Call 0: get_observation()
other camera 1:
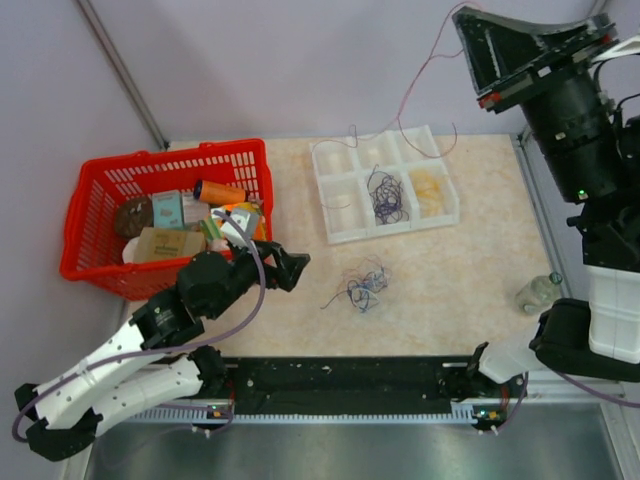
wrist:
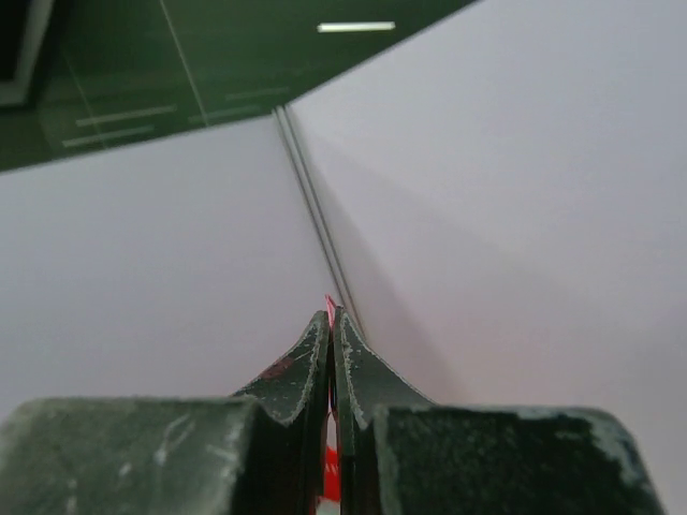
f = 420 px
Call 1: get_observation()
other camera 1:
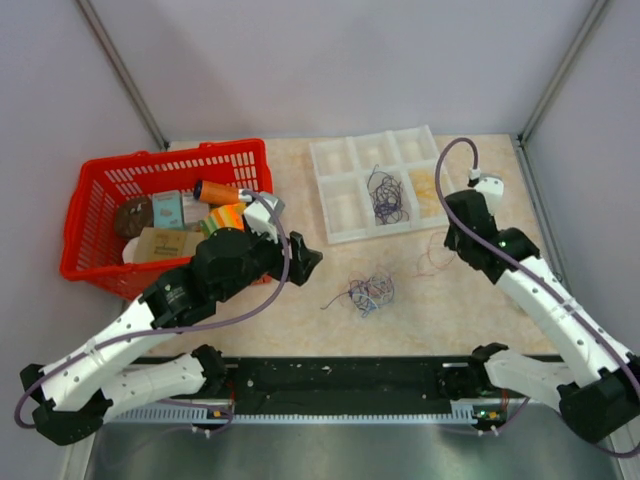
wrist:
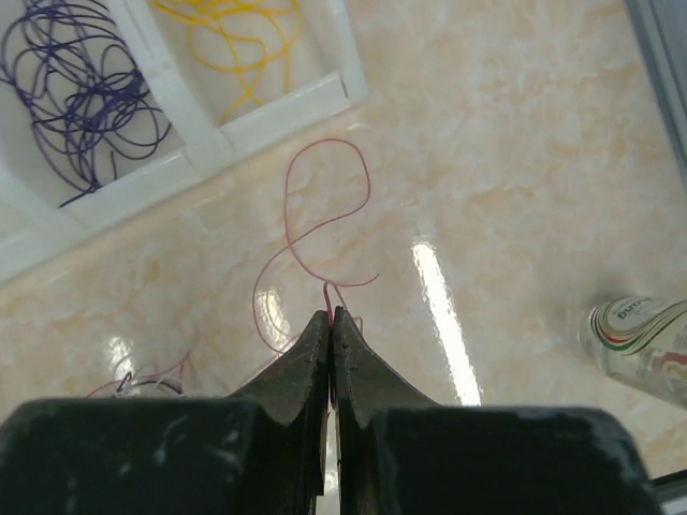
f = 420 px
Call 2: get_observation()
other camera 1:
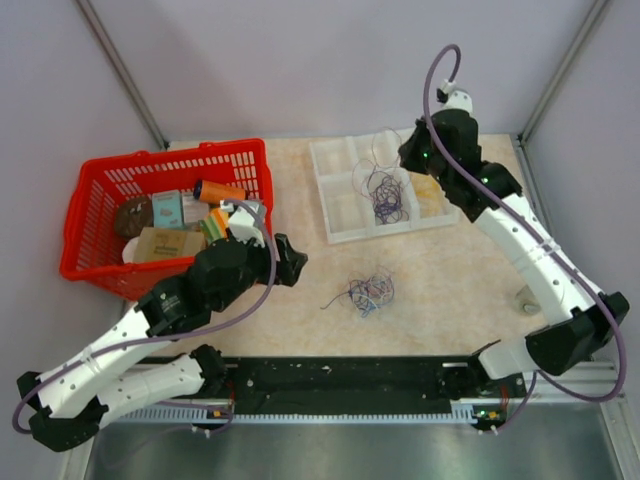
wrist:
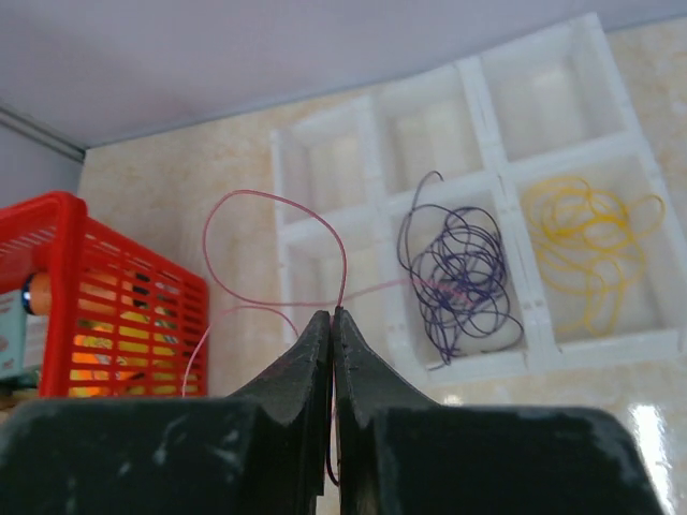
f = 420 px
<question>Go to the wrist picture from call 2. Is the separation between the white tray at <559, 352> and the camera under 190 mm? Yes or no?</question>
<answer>no</answer>
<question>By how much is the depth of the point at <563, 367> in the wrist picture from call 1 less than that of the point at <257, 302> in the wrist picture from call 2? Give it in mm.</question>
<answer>222 mm</answer>
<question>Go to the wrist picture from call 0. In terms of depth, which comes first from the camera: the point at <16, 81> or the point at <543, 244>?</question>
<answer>the point at <543, 244></answer>
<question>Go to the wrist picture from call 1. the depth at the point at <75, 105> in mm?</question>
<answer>320 mm</answer>
